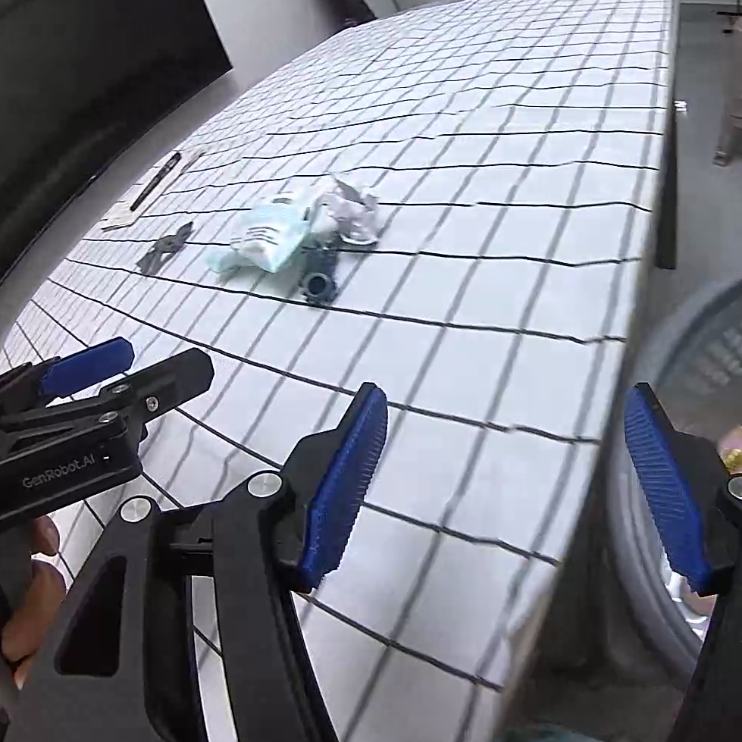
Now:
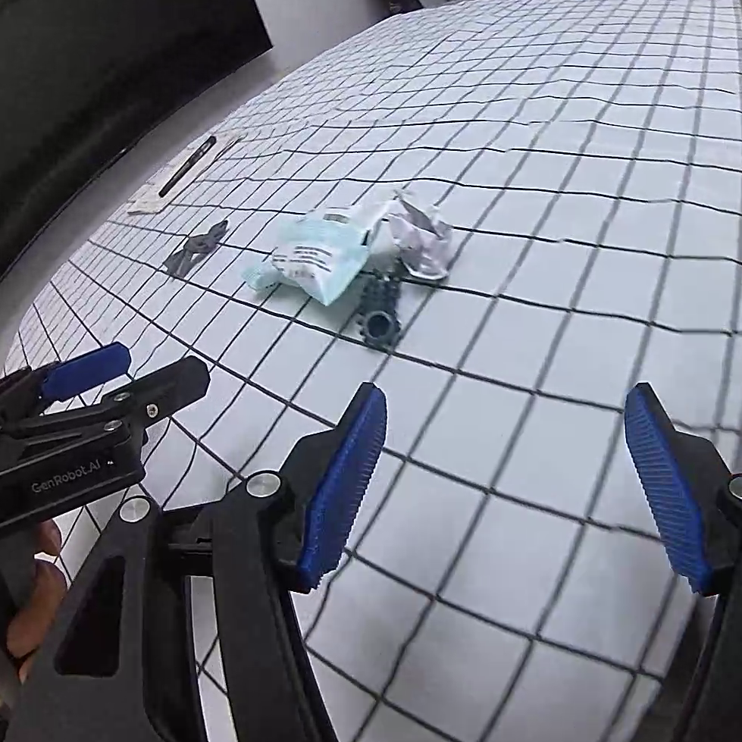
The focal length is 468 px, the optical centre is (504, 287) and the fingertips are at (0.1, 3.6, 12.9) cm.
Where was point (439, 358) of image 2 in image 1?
[367, 306]
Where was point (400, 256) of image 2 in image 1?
[337, 229]
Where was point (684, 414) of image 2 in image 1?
[575, 329]
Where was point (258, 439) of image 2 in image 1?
[219, 391]
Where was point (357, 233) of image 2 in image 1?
[299, 211]
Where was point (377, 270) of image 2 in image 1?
[317, 243]
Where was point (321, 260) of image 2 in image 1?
[270, 236]
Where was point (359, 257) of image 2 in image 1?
[301, 230]
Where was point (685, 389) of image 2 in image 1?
[577, 309]
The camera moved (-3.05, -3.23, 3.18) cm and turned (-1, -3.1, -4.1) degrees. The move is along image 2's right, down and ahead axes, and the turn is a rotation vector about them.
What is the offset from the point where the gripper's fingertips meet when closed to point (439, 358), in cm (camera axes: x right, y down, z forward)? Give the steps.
Match in image 1: (367, 306)
Lens distortion: small
Without the rotation = (367, 306) rotated by (1, 3.1, 4.1) degrees = (393, 289)
Parallax in y = 289 - 358 = -69 px
Pixels from centre = 289 - 287 = 2 px
Depth = (focal length × move down - pixels from centre × move ahead) / parallax = (468 × (-3.23) - 2 × 3.18) / (-69) = (-1511.64 - 6.36) / (-69) = -1518 / (-69) = 22.0 cm
Right of the camera = (x - centre x) × depth / focal length = (439 - 504) × 22.0 / 468 = -3.1 cm
Down from the camera = (y - centre y) × depth / focal length = (358 - 287) × 22.0 / 468 = 3.3 cm
Offset = (right, down, depth) - fingertips = (-3.1, 3.3, 22.0) - (0.1, 3.6, 12.9) = (-3.2, -0.3, 9.1) cm
Would closing now pinch that exact spot? no
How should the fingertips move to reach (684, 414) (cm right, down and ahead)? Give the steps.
Match in image 1: (575, 329)
Lens distortion: too large to triangulate
Depth by eye ≈ 17.1 cm
Right of the camera ≈ 7.2 cm
Down from the camera ≈ 5.0 cm
Offset = (right, down, depth) - fingertips = (7.2, 5.0, 17.1) - (0.1, 3.6, 12.9) = (7.1, 1.4, 4.2) cm
Would closing now pinch that exact spot? no
